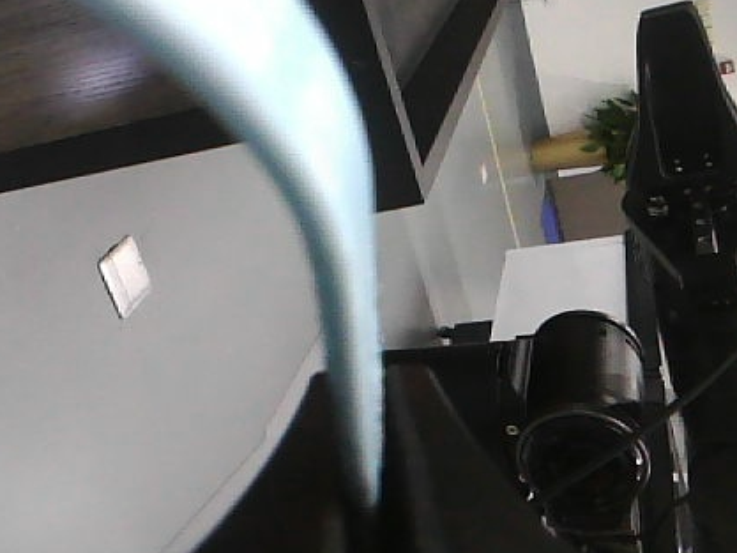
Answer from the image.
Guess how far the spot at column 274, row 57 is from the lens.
2.9 in
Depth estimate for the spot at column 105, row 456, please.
59.7 in
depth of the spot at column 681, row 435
17.5 in
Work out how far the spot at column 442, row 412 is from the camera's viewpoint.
4.1 in
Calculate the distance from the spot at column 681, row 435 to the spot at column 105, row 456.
49.2 in
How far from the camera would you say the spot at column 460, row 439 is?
3.7 in
